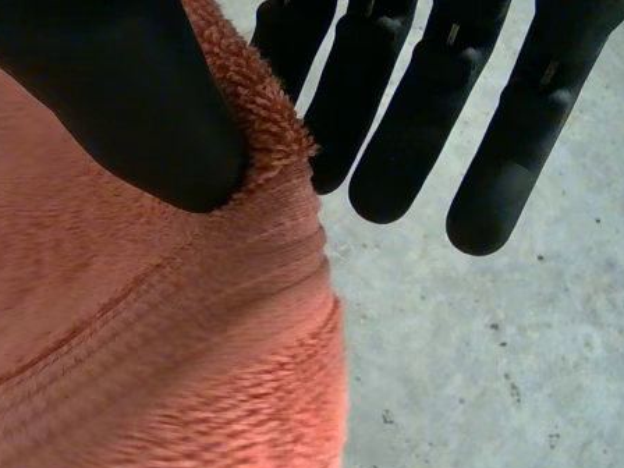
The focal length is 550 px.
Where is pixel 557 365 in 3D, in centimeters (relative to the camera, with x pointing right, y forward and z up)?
(31.3, 69.5, -16.8)

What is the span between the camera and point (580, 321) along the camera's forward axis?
729mm

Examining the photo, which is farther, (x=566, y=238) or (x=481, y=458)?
(x=566, y=238)

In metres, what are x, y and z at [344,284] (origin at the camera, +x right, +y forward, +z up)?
(0.038, 0.631, -0.058)

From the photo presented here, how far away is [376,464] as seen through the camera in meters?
0.578

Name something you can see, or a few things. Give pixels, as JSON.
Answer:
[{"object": "cloth", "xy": [81, 396]}]

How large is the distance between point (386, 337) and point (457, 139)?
0.999ft

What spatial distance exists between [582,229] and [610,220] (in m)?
0.060

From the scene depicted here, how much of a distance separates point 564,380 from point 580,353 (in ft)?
0.158

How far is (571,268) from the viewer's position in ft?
2.473

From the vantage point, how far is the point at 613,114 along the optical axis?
2.889 ft

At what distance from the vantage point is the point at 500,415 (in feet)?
2.120

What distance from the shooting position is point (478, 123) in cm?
78.2

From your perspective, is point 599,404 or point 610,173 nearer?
point 599,404

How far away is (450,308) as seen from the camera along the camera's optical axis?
66.9 centimetres

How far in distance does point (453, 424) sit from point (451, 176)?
314 mm

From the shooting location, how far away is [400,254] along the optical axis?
66.8 cm
